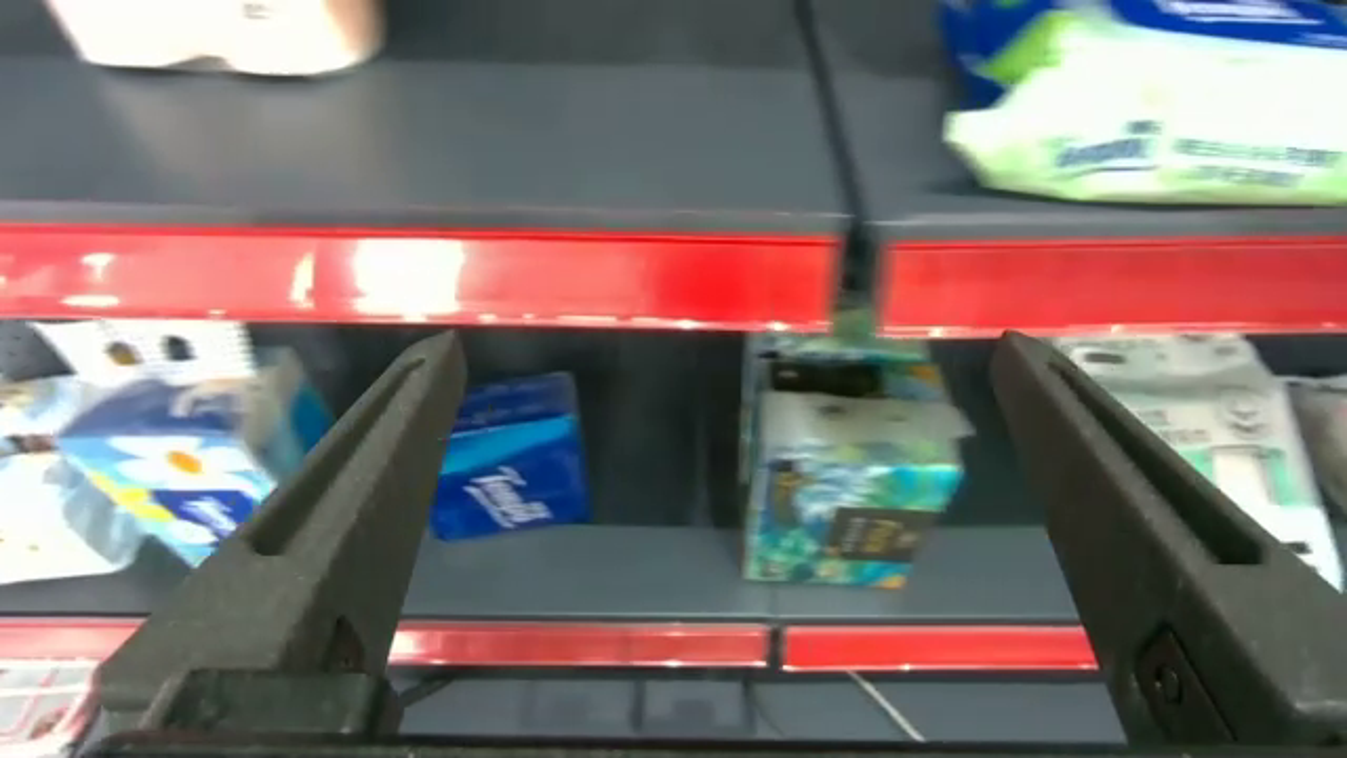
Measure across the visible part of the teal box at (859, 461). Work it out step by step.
Physical size ≈ 14.1 cm
Opposite edges: (755, 456), (963, 467)
Apparent size = √((963 - 755)² + (467 - 456)²) = 208 px
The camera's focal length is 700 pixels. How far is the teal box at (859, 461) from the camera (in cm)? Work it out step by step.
Distance from the camera = focal length × physical size / apparent size = 700 × 14.1 / 208 = 47.5 cm
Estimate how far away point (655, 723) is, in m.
0.903
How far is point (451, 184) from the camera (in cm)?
30.3
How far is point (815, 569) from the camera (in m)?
0.600
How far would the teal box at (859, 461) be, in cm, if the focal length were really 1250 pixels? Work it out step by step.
Distance from the camera = focal length × physical size / apparent size = 1250 × 14.1 / 208 = 84.7 cm
